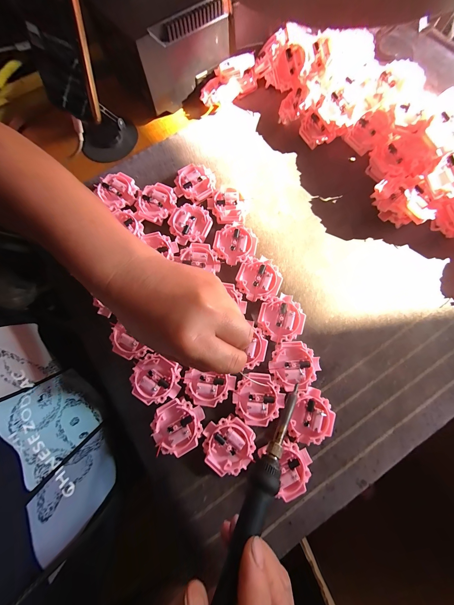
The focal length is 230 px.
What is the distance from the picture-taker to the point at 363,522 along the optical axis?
2.012ft

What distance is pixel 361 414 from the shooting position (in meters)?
0.24

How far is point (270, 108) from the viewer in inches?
13.17

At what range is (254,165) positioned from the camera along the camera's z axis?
31.3cm

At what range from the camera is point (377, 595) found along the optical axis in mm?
467

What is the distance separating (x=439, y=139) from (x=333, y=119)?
0.400 feet

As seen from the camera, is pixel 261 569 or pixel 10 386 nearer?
pixel 261 569

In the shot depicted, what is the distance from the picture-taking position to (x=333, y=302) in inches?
10.56

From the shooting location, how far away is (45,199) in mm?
182

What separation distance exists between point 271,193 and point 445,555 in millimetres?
813

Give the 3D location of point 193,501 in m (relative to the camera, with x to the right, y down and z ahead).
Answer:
(-0.032, 0.206, 0.239)

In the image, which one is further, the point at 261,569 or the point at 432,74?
the point at 432,74

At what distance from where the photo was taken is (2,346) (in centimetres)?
22.0

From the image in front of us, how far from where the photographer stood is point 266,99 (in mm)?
340

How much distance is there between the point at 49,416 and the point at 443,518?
855mm

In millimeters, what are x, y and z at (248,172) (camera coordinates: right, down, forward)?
(34, -183, 313)

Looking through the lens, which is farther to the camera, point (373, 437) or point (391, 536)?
point (391, 536)

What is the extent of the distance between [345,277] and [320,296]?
4.2 centimetres

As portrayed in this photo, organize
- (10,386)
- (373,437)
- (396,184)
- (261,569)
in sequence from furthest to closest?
(396,184)
(373,437)
(10,386)
(261,569)

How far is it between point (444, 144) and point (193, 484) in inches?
18.04

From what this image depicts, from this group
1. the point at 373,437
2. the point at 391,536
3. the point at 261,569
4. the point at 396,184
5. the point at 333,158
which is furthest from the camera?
the point at 391,536

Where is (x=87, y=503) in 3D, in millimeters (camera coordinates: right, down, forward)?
(-132, 192, 228)

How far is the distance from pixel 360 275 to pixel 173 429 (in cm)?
28.1
